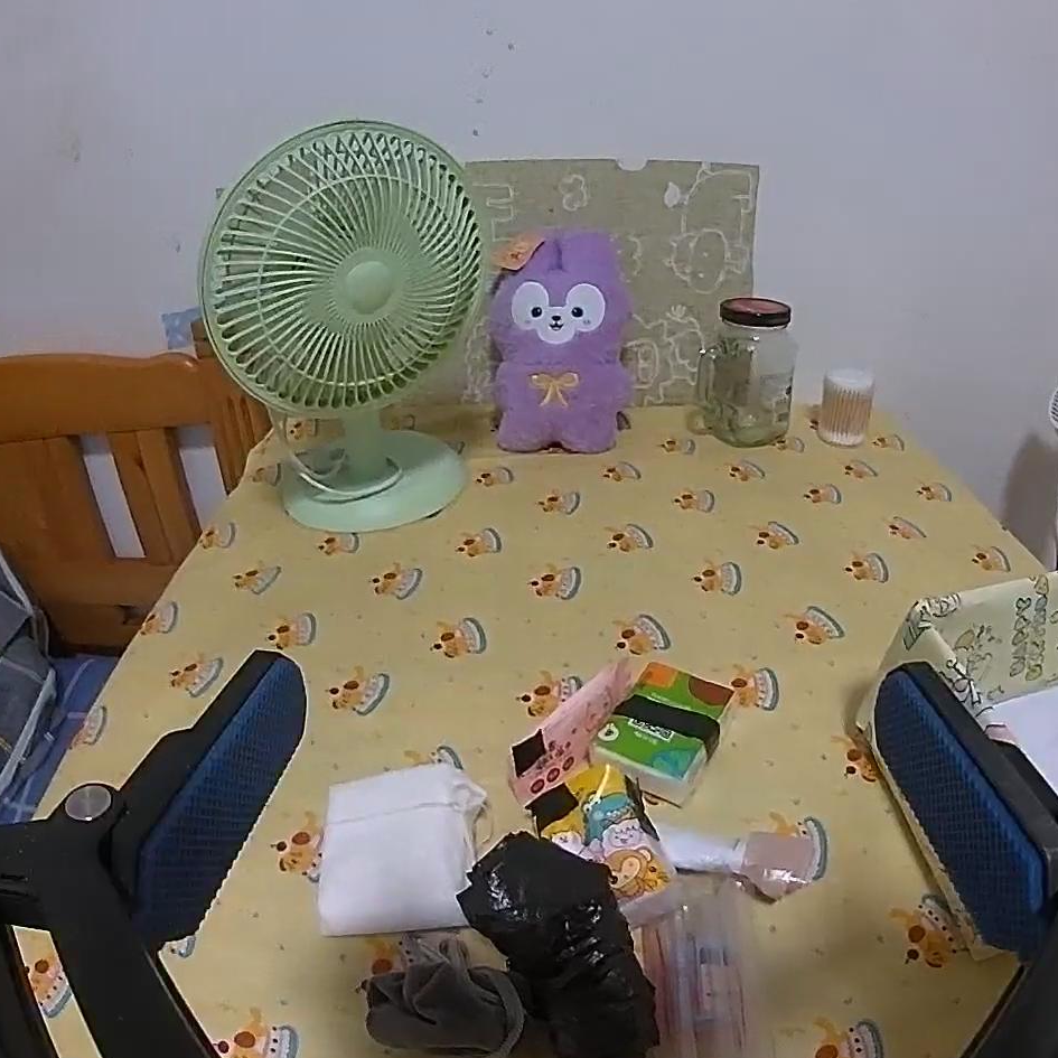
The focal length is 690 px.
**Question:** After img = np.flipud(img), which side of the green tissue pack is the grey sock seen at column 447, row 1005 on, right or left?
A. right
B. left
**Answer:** B.

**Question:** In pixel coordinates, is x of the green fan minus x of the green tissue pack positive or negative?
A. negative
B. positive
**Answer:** A.

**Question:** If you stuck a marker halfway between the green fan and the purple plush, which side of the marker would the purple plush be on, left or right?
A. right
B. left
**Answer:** A.

